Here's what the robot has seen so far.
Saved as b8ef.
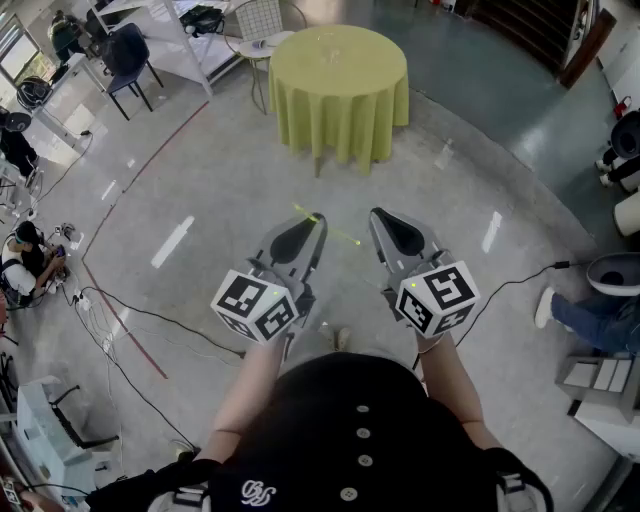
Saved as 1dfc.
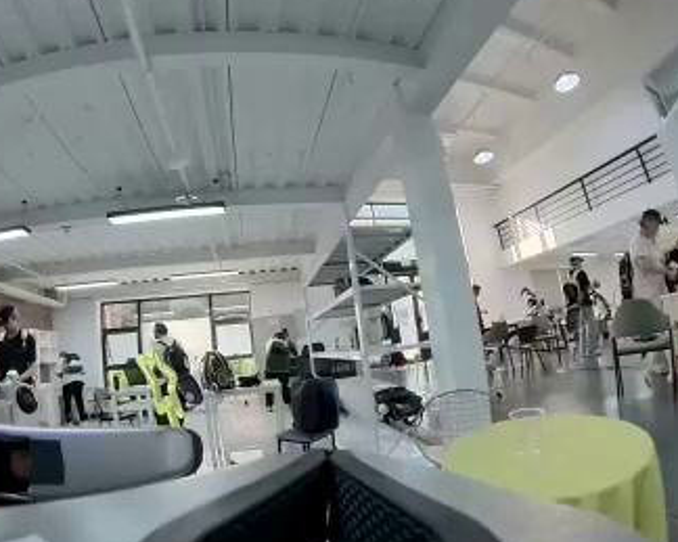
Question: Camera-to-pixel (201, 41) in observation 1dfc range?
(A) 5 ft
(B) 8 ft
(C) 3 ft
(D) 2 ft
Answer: (A)

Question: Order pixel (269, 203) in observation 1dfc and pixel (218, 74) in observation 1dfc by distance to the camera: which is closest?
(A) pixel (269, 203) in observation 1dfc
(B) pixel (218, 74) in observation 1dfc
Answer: (B)

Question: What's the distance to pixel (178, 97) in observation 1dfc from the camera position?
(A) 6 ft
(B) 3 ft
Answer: (A)

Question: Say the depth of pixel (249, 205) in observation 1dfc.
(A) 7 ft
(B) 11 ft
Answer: (B)

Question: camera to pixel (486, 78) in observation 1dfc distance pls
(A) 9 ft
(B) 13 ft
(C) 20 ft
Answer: (C)

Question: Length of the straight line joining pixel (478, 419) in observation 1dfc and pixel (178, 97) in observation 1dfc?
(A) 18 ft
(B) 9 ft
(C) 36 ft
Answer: (B)

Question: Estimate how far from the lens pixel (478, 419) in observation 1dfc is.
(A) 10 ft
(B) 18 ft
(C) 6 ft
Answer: (C)

